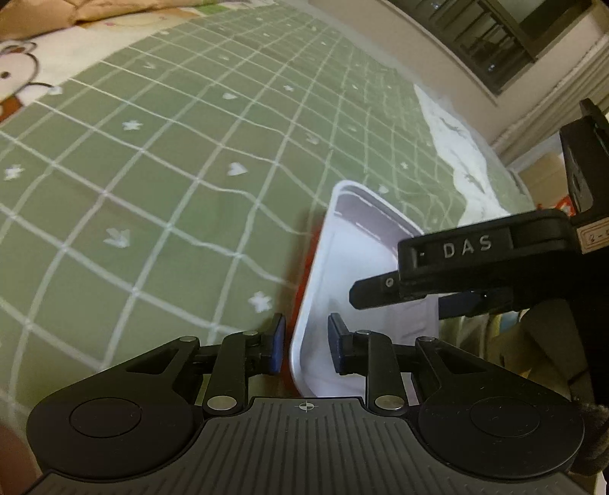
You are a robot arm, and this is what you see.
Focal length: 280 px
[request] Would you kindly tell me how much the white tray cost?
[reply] I'm afraid the photo can't show what it cost.
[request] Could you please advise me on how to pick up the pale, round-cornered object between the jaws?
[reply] Please grip it gently by its rim and lift it slowly, keeping it steady.
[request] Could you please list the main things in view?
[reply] Checked cloth, white tray, black gripper, window, curtain
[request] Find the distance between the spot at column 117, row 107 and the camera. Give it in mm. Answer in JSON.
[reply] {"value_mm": 180}
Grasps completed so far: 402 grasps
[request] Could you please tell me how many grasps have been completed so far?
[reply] So far, 402 grasps have been completed.
